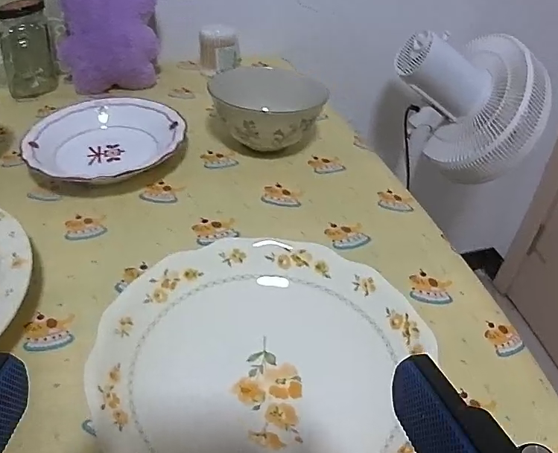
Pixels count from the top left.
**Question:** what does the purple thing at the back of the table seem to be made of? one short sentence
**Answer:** It looks like it's made of fluffy plush fabric.

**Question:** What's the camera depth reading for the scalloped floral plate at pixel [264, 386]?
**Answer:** Approximately 27.7 centimetres

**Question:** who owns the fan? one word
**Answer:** Unknown

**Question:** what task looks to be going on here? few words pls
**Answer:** Handling or arranging tableware

